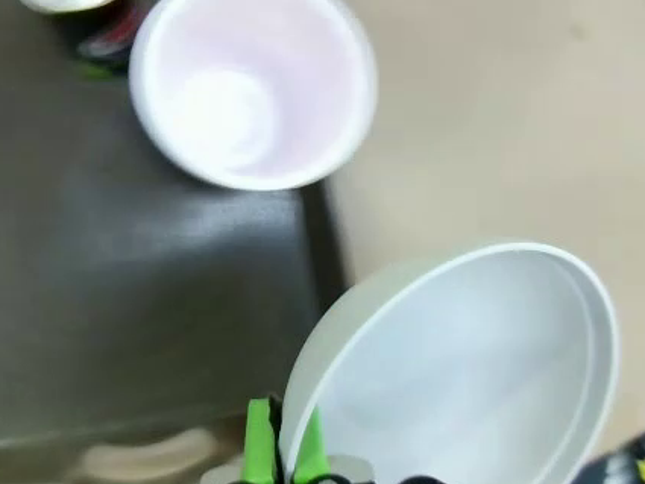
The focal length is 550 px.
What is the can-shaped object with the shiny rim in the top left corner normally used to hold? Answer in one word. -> Drink
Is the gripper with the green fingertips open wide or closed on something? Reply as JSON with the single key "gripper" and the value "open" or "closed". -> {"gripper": "closed"}
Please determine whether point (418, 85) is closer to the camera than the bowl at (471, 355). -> No
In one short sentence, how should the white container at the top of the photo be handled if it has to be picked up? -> Pinch its rim gently and keep it level so that it doesn't tip over.
